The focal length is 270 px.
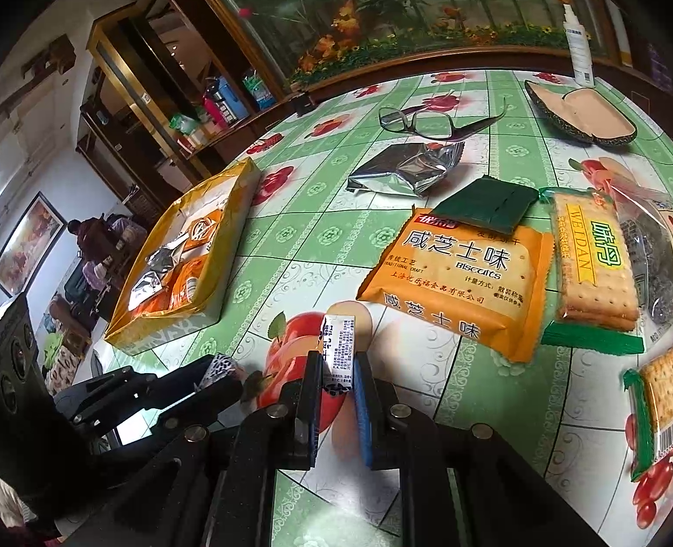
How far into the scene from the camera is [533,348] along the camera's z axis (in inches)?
3.59

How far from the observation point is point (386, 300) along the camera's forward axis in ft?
0.48

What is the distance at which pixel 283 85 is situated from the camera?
1.28m

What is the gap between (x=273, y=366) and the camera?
160 mm

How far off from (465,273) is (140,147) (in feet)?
14.43

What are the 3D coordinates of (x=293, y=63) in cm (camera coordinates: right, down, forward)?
(-24.1, -120.4, 117.3)

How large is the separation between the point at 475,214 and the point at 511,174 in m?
0.10

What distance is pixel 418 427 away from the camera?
6.5 cm

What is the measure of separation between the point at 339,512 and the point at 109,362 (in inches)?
15.72

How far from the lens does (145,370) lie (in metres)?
0.23

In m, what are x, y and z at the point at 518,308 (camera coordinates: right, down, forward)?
(0.082, 0.015, 0.100)

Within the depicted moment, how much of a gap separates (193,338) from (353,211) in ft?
0.60

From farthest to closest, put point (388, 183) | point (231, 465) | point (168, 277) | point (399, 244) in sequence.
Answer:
1. point (168, 277)
2. point (388, 183)
3. point (399, 244)
4. point (231, 465)

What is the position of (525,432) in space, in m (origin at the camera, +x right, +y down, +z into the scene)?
(0.082, 0.067, 0.079)

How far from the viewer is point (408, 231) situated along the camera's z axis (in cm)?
15.6

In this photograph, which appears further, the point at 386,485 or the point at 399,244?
the point at 399,244

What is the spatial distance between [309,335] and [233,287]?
0.11 m

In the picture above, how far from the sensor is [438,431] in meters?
0.06

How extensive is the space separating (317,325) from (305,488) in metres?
0.10

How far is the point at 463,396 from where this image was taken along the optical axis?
0.338ft

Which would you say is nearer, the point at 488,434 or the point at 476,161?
the point at 488,434

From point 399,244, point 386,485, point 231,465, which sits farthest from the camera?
point 399,244
